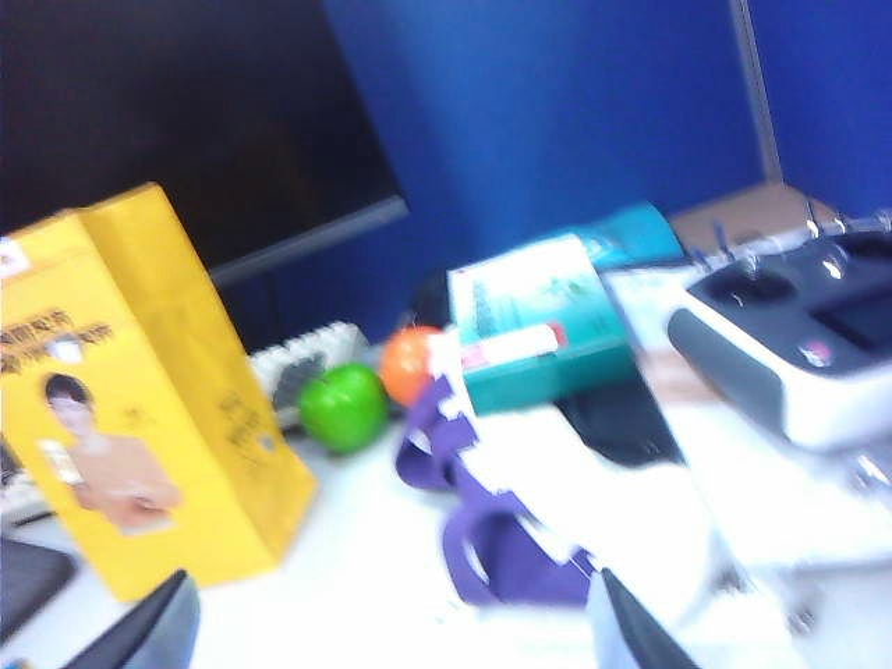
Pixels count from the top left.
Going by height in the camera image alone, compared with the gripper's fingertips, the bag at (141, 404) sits higher.
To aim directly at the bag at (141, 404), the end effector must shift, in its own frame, down.
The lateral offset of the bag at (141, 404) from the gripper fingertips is 200 millimetres left.
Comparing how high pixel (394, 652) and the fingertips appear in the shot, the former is lower.
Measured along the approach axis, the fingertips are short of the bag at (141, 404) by 263 millimetres.
